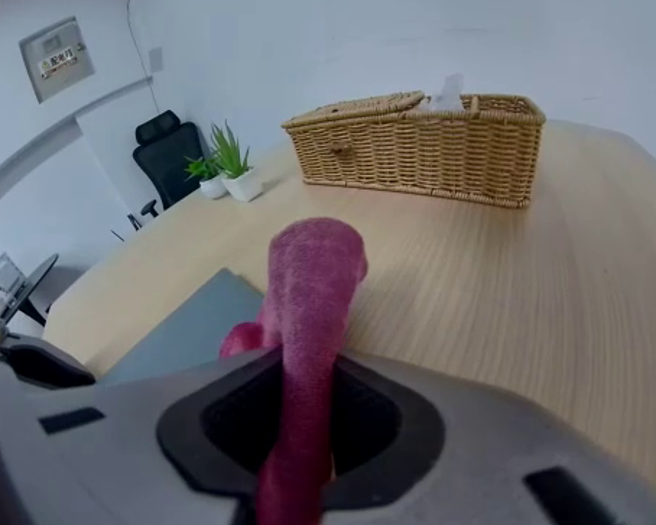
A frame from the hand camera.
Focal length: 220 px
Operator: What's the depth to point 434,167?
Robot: Roughly 0.207 metres.
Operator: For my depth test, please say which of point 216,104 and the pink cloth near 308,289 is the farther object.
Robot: Point 216,104.
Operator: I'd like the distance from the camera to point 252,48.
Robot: Roughly 0.662 metres.
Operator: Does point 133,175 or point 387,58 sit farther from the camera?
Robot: Point 133,175.
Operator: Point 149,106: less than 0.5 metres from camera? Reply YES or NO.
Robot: NO.
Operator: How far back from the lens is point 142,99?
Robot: Roughly 1.061 metres.
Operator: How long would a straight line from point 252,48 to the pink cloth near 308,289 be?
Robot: Roughly 1.159 metres.
